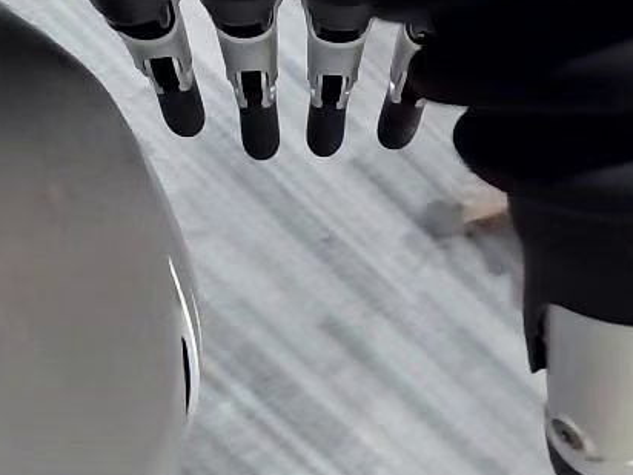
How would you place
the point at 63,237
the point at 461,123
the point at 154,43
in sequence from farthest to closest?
the point at 63,237, the point at 154,43, the point at 461,123

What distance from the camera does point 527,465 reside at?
0.609 metres

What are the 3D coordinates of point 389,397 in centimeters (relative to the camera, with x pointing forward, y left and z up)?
(59.6, -9.4, -20.2)

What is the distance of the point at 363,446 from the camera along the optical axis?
588 mm

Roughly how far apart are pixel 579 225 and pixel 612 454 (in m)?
0.058

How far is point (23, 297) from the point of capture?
0.512ft

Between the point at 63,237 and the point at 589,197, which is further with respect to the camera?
the point at 63,237

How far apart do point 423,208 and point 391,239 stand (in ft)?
0.223

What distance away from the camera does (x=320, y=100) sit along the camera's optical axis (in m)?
0.174

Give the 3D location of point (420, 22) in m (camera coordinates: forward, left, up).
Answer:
(0.066, -0.015, 0.032)

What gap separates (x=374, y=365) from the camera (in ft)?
1.961

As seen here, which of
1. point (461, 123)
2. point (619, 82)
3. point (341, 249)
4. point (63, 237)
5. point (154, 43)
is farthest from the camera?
point (341, 249)

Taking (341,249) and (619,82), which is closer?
(619,82)

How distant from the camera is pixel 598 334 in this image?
77 mm

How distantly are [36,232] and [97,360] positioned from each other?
0.050 metres

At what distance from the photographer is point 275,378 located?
23.13 inches

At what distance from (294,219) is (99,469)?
17.77 inches

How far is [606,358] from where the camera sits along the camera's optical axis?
0.080 metres

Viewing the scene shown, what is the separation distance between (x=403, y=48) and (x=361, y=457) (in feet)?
1.838

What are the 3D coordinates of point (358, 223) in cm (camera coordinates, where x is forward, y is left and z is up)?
(61.8, -5.7, 1.9)

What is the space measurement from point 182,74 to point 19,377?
104mm

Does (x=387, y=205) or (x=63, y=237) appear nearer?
(x=63, y=237)

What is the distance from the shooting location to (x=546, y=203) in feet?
0.221
